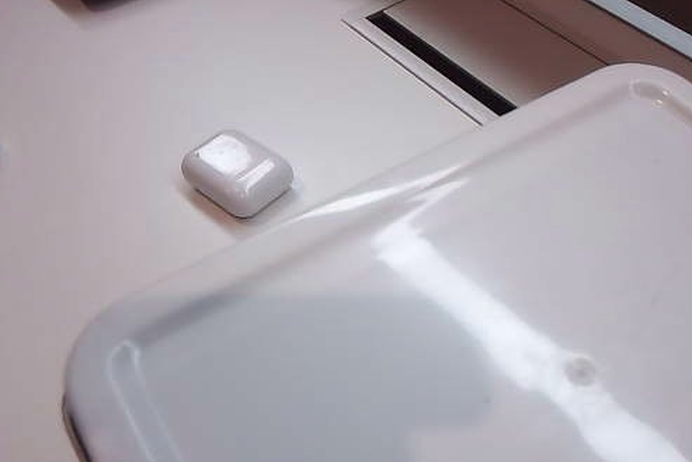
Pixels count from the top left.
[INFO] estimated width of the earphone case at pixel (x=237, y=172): 5.2 cm.
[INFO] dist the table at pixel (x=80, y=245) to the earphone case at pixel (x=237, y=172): 9.2 cm.
